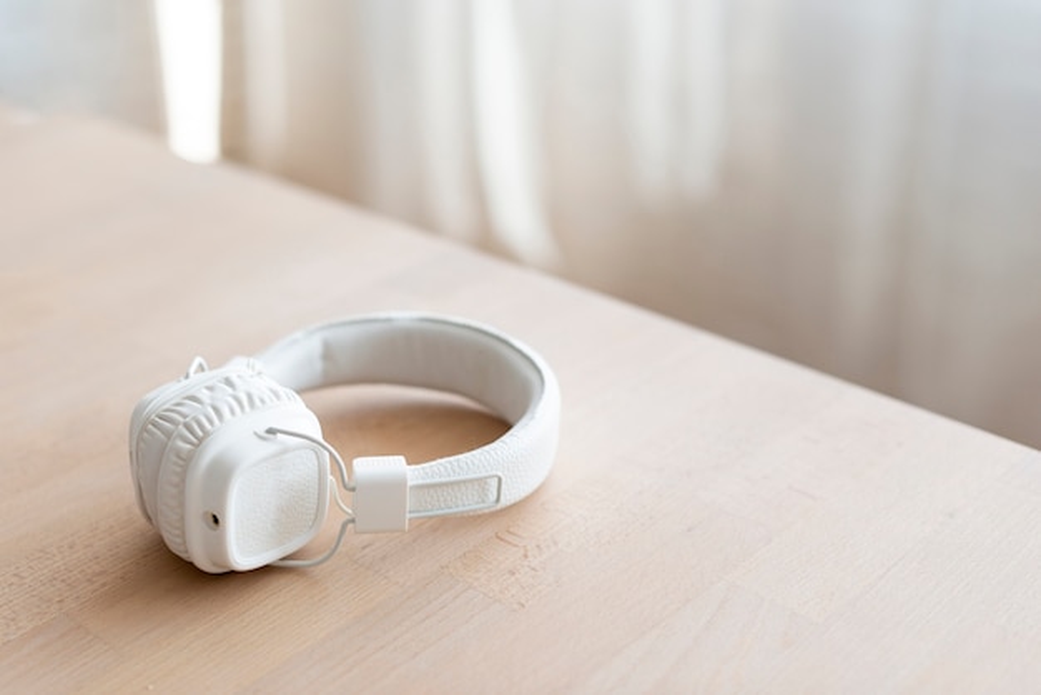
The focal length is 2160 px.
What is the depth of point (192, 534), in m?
0.769
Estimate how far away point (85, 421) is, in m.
0.893
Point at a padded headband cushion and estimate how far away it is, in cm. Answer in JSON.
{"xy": [439, 371], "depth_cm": 91.1}
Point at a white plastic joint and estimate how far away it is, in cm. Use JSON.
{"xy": [381, 494], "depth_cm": 79.2}
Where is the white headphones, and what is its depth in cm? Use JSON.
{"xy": [280, 454], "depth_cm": 77.4}
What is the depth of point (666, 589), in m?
0.785
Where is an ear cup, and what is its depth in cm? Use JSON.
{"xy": [188, 434], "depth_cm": 76.5}
